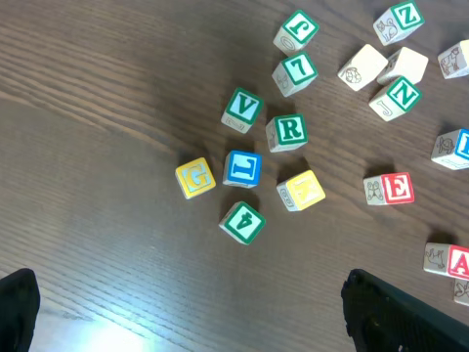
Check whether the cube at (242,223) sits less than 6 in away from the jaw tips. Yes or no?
No.
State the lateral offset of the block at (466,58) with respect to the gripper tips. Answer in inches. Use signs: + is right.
11.6
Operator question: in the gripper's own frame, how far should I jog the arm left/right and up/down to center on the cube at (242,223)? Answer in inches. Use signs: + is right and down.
2.0, 3.8
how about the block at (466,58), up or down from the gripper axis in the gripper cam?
up
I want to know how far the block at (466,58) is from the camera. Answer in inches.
13.0
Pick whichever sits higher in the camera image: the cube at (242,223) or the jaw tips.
The cube at (242,223).
